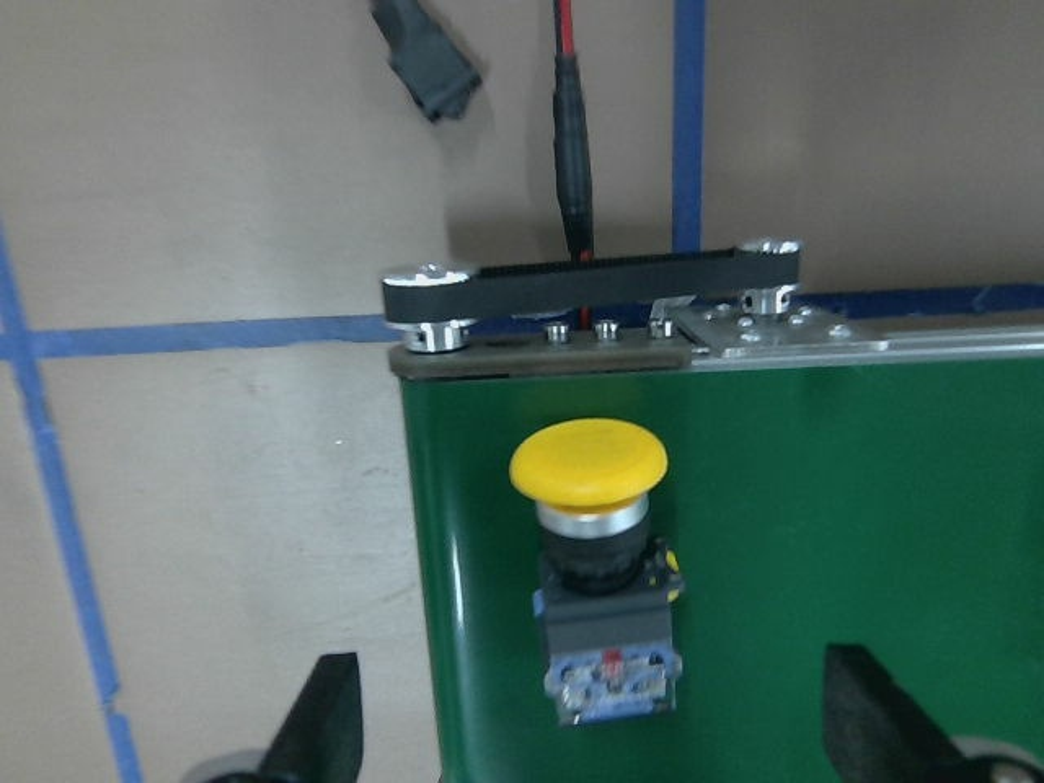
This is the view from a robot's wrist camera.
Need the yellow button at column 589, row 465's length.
41 mm
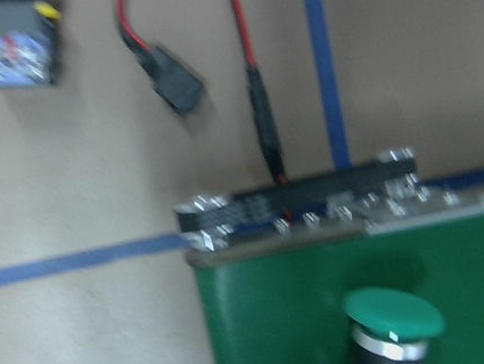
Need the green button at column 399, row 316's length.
42 mm
